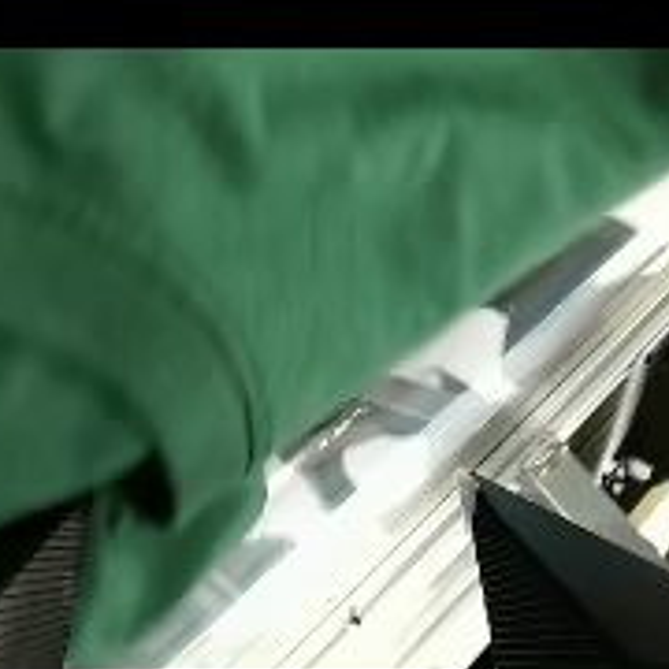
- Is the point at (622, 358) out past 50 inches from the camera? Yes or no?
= No.
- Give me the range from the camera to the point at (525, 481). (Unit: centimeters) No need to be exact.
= 51
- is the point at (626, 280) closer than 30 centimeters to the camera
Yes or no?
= No.
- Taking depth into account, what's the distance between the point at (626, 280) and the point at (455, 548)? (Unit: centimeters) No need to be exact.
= 19
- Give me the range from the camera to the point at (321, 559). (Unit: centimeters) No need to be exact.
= 39
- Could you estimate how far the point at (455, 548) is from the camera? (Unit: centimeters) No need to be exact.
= 52
